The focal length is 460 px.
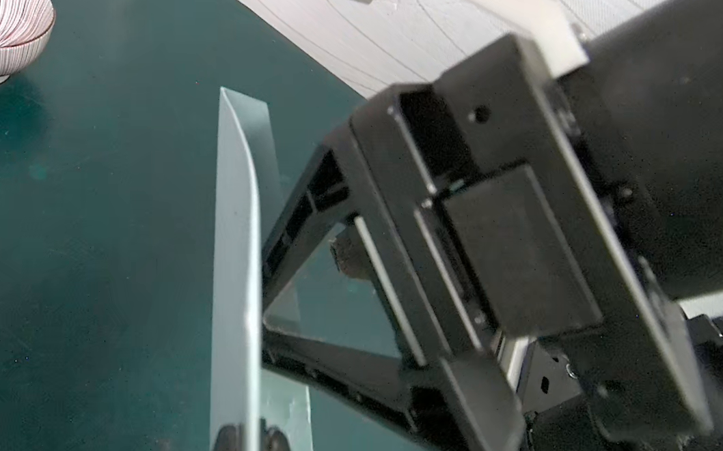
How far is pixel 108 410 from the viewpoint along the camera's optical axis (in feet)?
0.76

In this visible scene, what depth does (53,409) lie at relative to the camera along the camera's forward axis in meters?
0.22

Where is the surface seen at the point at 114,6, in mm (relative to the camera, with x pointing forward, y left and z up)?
(438, 266, 223)

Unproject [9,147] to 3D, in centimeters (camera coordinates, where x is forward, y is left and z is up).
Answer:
(28.2, 25.5, 5.2)

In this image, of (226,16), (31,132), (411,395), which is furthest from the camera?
(226,16)

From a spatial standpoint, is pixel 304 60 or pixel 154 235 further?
pixel 304 60

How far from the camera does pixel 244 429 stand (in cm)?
7.8

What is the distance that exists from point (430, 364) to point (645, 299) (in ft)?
0.12

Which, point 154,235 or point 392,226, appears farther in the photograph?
point 154,235

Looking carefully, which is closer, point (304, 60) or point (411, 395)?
point (411, 395)

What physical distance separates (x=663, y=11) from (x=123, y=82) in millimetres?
403

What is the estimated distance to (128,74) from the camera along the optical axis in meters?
0.39

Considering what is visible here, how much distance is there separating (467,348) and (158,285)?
0.826 feet

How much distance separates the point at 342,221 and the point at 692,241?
0.199 ft

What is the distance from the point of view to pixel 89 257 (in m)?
0.27

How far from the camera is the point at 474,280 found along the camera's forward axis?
93mm

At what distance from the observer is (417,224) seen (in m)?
0.09

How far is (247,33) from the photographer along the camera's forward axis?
0.54 m

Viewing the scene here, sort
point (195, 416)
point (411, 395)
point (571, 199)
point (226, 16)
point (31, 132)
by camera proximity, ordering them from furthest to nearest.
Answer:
point (226, 16)
point (31, 132)
point (195, 416)
point (411, 395)
point (571, 199)

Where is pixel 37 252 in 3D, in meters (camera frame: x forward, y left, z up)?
(0.255, 0.206, -0.017)

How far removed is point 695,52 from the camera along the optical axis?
0.09 metres
